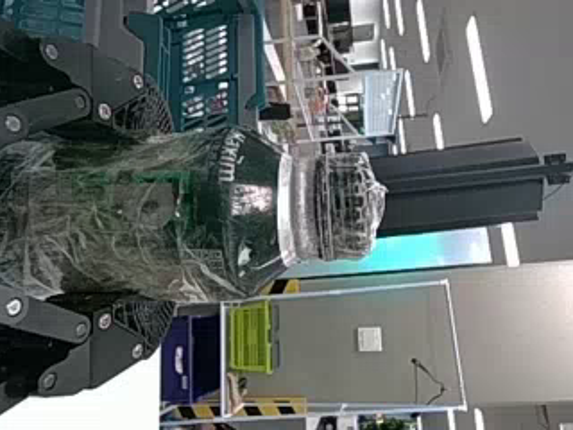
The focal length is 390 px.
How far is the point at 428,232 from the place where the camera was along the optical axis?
154.7 cm

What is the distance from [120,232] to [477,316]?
7.151 feet

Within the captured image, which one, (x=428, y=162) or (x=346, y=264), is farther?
(x=346, y=264)

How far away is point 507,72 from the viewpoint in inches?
144.15

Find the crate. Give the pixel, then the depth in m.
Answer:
(206, 67), 0.612 m

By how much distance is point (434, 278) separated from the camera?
205.8 cm

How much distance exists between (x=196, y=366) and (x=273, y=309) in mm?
484

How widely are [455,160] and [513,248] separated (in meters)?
2.481

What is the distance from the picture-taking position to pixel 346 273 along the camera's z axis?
86.82 inches

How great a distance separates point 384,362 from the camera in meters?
2.010

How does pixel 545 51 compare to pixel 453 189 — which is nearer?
pixel 453 189

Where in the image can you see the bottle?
(144,215)

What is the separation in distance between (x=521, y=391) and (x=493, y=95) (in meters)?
3.203

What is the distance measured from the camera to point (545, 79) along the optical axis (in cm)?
303.7

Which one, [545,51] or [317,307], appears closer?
[317,307]

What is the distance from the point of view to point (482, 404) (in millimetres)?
1872

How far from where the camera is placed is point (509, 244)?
3449 millimetres

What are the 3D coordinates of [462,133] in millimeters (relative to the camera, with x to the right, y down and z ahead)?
(2254, -1042, 4799)

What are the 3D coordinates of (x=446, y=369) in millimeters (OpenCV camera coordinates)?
(826, 798, 1942)
